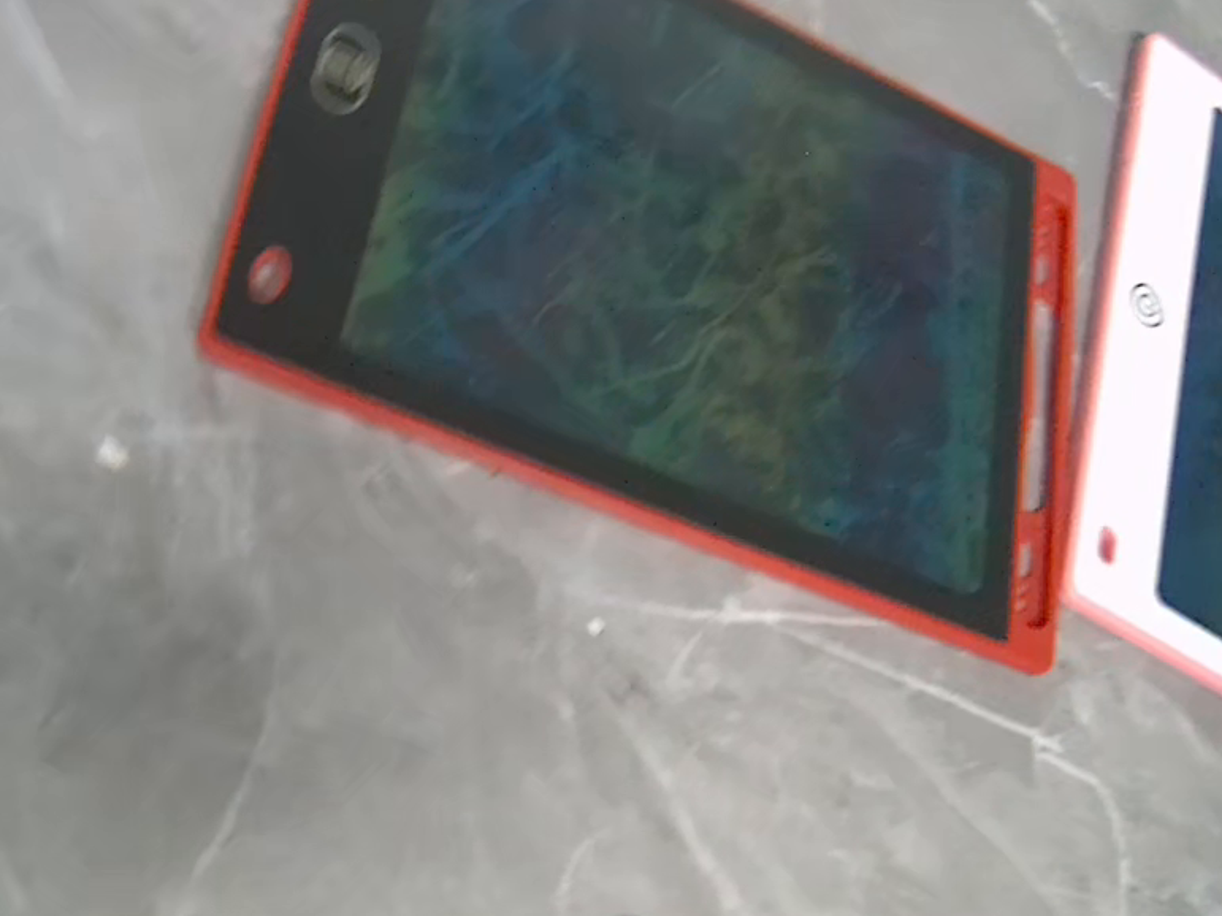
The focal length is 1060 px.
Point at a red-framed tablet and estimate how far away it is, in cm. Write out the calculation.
Position in the image: (615, 244)
Opposite edges: (274, 77), (1066, 381)
Span in the image = √((1066 - 274)² + (381 - 77)²) = 848 px
True span ≈ 22.4 cm
Depth = focal length · true span / span in the image = 1060 · 22.4 / 848 = 28.0 cm
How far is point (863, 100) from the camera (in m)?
0.29
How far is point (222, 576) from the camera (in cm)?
21.1
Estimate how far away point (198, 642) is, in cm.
20.7
